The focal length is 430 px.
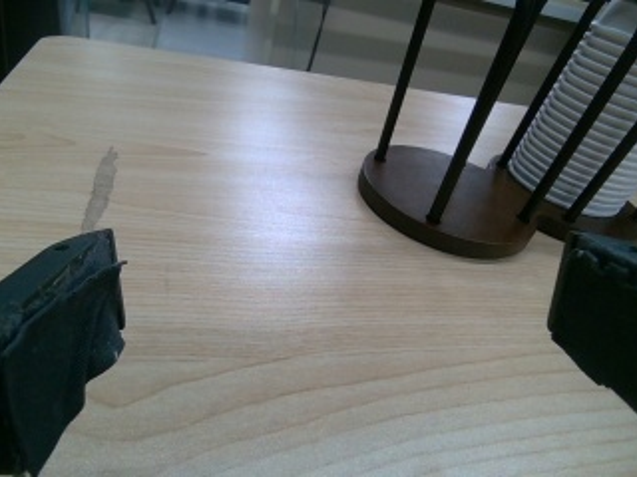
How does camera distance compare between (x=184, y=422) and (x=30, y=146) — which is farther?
(x=30, y=146)

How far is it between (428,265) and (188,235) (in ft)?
0.389

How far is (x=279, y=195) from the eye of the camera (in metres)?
0.238

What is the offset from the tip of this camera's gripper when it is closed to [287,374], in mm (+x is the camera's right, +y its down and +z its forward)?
(-13, 45, 36)

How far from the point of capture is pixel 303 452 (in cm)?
12.8

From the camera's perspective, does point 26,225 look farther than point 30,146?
No

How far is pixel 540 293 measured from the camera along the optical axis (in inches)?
8.85

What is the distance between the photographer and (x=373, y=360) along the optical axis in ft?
0.534

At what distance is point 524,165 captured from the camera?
29.7cm

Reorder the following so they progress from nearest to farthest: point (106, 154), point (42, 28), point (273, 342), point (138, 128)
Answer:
1. point (273, 342)
2. point (106, 154)
3. point (138, 128)
4. point (42, 28)

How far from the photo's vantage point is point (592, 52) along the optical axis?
0.258 metres

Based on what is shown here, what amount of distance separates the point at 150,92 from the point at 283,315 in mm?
222

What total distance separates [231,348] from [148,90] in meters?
0.235

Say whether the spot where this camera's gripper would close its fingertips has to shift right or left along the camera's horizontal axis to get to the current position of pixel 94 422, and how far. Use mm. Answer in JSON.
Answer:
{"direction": "left", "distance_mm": 66}

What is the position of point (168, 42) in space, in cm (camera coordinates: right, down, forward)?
(-91.6, -119.5, 256.7)

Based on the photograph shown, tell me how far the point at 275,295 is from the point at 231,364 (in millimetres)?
39

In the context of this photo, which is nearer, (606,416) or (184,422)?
(184,422)

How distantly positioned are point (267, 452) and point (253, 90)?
30.2cm

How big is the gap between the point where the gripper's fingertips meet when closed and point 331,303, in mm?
74

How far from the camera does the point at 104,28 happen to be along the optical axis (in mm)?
2490

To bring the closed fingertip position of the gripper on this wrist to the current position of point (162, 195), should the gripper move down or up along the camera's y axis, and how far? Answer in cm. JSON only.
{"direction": "up", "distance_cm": 2.3}

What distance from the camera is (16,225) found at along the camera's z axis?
17.0 cm

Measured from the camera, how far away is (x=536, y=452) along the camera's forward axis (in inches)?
5.88

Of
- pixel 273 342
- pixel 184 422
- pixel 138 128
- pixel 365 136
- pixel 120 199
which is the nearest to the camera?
pixel 184 422

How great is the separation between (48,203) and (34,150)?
51mm

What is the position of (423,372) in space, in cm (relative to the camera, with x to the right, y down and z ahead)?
(3.9, 5.0, 16.5)

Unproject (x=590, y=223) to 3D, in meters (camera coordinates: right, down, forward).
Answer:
(0.169, -0.009, 0.279)
